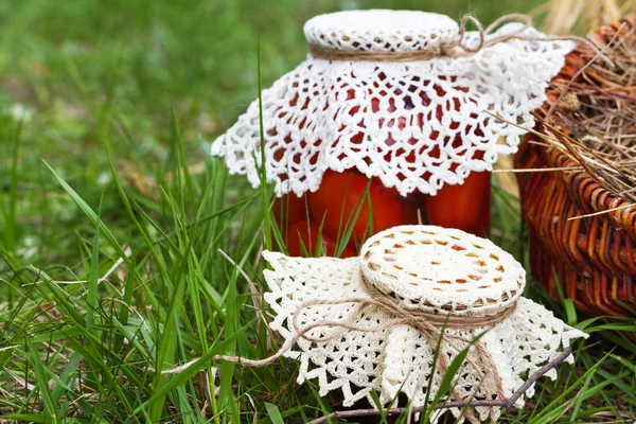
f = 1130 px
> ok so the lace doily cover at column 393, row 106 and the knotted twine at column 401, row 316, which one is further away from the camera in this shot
The lace doily cover.
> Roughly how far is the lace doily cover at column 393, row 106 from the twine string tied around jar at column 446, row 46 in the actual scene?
0.05 m.
